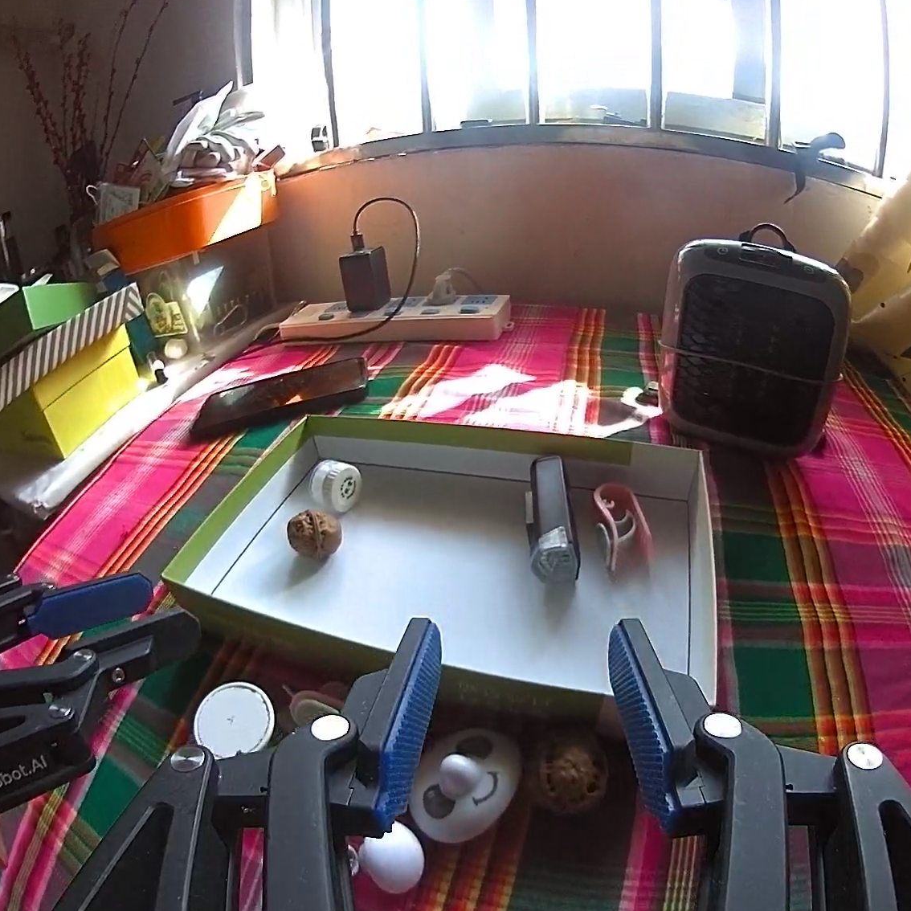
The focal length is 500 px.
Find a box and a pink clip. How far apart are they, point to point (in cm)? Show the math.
Box: at (436, 539), depth ~ 25.4 cm
Pink clip: at (619, 517), depth ~ 24.8 cm
Difference in the image plane ~ 9.4 cm
Depth difference = 25.4 - 24.8 = 0.6 cm
Straight-line distance = sqrt(difference in the image plane**2 + depth difference**2) = sqrt(9.4**2 + 0.6**2) = 9.4 cm
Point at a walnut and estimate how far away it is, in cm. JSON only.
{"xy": [312, 532], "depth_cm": 23.0}
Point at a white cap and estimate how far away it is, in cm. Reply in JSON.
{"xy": [235, 717], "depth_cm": 14.6}
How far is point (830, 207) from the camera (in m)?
0.399
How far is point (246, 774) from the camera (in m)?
0.067
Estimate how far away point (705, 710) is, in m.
0.083
